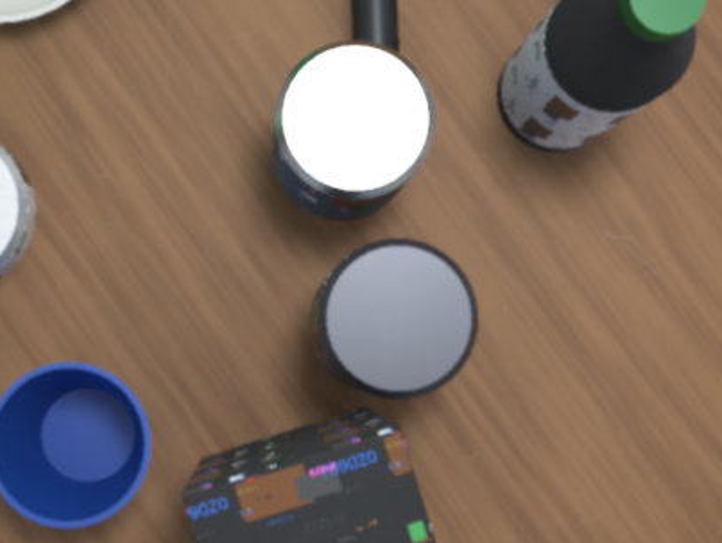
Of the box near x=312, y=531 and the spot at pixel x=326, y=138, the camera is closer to the box near x=312, y=531.
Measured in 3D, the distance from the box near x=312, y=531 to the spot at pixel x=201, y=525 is 4.4 centimeters.
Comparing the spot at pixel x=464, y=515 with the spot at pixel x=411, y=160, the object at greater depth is the spot at pixel x=464, y=515.
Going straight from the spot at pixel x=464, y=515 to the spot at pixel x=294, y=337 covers 13.1 centimeters.
